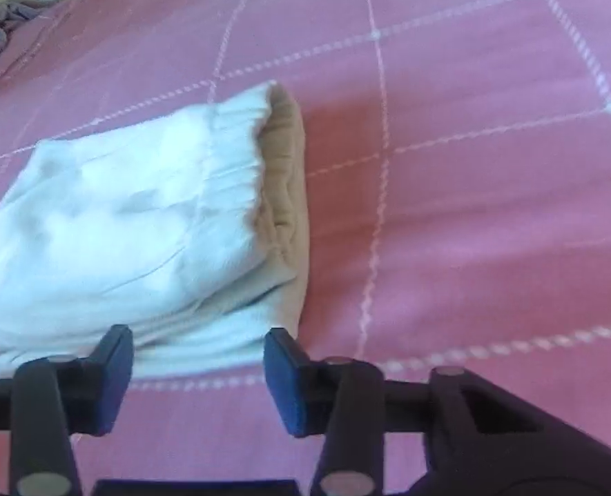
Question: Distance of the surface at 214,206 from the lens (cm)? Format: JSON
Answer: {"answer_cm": 25.4}

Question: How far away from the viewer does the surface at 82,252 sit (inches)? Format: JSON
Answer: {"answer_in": 11.6}

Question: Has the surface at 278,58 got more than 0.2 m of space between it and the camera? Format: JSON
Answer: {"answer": true}

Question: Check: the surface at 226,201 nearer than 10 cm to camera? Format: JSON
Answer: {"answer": false}

